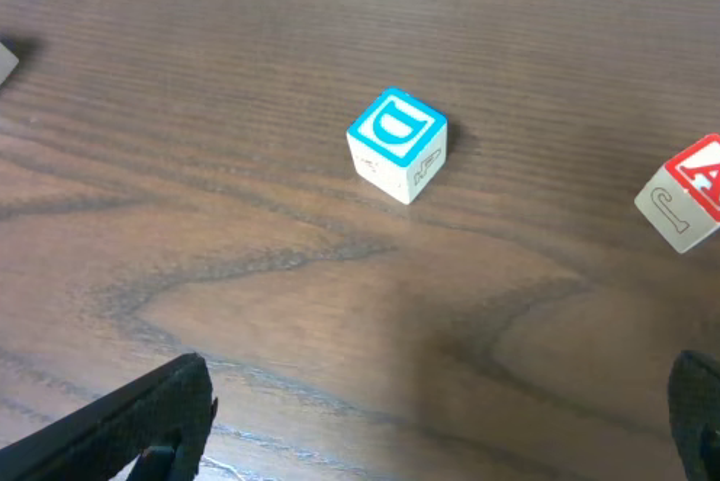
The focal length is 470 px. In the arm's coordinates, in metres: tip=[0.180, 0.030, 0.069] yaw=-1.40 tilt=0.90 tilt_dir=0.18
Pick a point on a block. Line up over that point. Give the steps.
Block: pixel (706, 185)
Going straight down, the gripper lands at: (434, 419)
Error right in the image ~ 0.100 m
Error up in the image ~ 0.078 m
Image right, in the arm's axes = (cos(yaw), sin(yaw)) = (cos(-1.40), sin(-1.40)) = (0.170, -0.985)
Image up, in the arm's axes = (-sin(yaw), cos(yaw)) = (0.985, 0.170)
Move = error right * image right + error up * image up = 0.100 * (0.170, -0.985) + 0.078 * (0.985, 0.170) = (0.094, -0.085) m
New position = tip + move = (0.180, 0.030) + (0.094, -0.085) = (0.274, -0.055) m
Length of the move = sqrt(0.094**2 + (-0.085)**2) = 0.127 m
Lined up already (within 0.02 m)? 0.127 >= 0.02, so no
